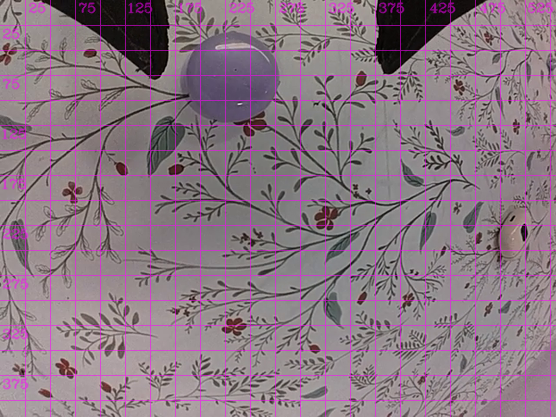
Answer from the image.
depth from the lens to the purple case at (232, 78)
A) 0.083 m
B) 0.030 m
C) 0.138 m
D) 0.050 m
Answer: C) 0.138 m
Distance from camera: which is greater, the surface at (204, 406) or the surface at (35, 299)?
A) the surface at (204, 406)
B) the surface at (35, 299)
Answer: A) the surface at (204, 406)
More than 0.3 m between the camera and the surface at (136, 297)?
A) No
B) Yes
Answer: A) No
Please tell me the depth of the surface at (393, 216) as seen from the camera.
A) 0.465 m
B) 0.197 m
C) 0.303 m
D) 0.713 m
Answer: B) 0.197 m
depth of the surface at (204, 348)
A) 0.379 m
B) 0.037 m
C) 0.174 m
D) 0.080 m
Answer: C) 0.174 m
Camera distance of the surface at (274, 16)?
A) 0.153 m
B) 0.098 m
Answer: A) 0.153 m
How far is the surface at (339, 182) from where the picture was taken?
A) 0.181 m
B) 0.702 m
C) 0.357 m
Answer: A) 0.181 m
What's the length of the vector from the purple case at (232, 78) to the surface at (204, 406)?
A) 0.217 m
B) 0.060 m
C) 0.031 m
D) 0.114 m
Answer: A) 0.217 m
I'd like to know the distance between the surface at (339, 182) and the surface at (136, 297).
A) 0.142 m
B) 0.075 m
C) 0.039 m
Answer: A) 0.142 m
